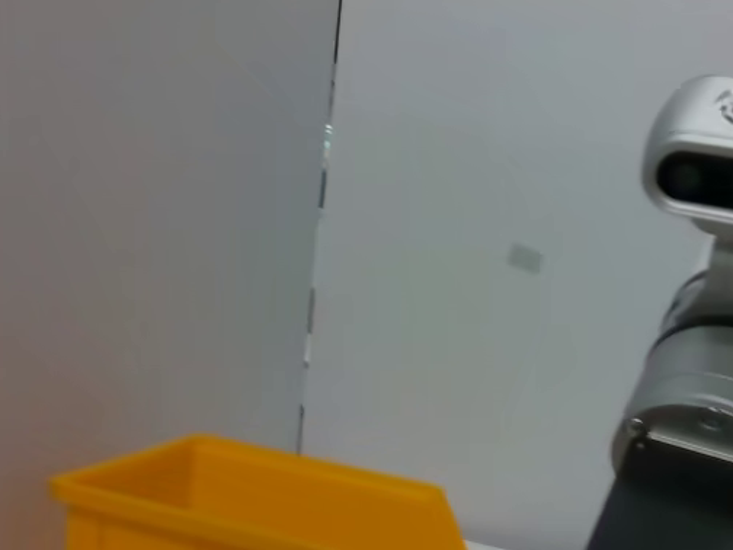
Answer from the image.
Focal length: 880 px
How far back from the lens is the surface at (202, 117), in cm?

The camera is 65.8 cm from the surface at (202, 117).

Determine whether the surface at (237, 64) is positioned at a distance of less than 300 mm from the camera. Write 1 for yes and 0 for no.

0

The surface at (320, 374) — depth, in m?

0.854 m from the camera.

